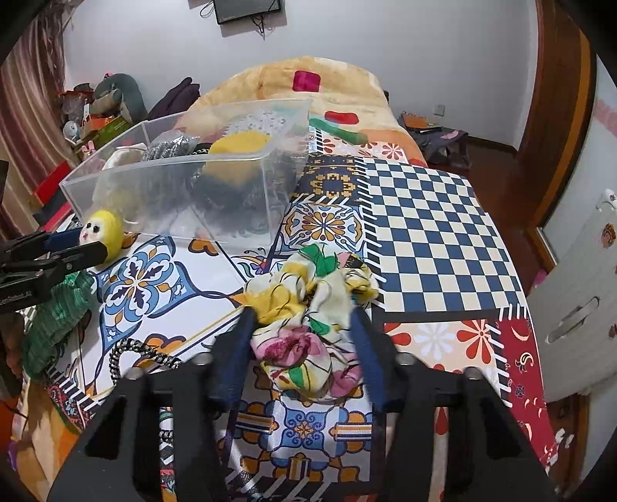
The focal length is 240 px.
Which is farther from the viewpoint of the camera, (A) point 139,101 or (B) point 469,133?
(B) point 469,133

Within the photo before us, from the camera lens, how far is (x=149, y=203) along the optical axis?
15.3cm

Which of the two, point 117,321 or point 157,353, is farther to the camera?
point 117,321

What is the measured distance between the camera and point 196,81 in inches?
46.85

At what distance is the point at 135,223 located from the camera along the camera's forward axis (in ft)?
0.584

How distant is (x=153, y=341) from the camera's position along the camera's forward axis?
12.0 cm

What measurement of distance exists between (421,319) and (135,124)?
198.2 centimetres

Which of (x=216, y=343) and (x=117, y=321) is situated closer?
(x=216, y=343)

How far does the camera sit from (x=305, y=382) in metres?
0.089

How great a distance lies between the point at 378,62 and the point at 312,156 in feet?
4.740

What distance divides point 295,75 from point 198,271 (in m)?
0.729

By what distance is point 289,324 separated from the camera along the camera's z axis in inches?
3.98

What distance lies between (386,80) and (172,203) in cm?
163.1

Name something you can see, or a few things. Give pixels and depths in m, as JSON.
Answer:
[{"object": "folded orange blanket", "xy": [308, 73], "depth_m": 0.594}, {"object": "box", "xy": [166, 164], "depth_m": 0.121}, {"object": "crumpled floral cloth", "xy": [304, 309], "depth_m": 0.107}]

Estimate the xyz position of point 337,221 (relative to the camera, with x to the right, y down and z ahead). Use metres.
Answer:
(0.028, -0.027, 0.184)

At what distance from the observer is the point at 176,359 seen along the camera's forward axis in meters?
0.108

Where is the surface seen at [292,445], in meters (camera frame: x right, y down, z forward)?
(-0.004, 0.086, 0.083)

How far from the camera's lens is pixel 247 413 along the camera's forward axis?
0.308ft
